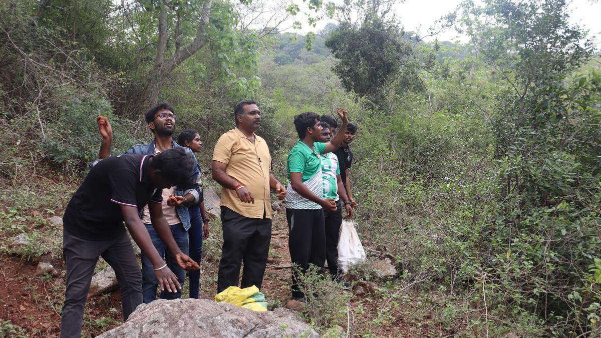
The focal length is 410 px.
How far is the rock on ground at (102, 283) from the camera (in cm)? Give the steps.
Endpoints: (87, 296), (117, 281)
Actual size ≈ 31.7 cm
Size in pixels = √((117 − 87)² + (296 − 281)²) = 34 px
Depth = focal length × actual size ÷ size in pixels = 410 × 31.7 ÷ 34 = 382.3 cm
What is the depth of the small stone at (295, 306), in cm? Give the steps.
Endpoints: (286, 302), (305, 308)
Actual size ≈ 16.2 cm
Size in pixels = √((305 − 286)² + (308 − 302)²) = 20 px
Depth = focal length × actual size ÷ size in pixels = 410 × 16.2 ÷ 20 = 332.1 cm
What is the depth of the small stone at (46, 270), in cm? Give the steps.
Endpoints: (35, 271), (57, 272)
Actual size ≈ 22.0 cm
Size in pixels = √((57 − 35)² + (272 − 271)²) = 22 px
Depth = focal length × actual size ÷ size in pixels = 410 × 22.0 ÷ 22 = 410.0 cm
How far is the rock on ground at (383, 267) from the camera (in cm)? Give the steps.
Endpoints: (369, 267), (395, 267)
Actual size ≈ 28.6 cm
Size in pixels = 395 − 369 = 26 px
Depth = focal length × actual size ÷ size in pixels = 410 × 28.6 ÷ 26 = 451.0 cm
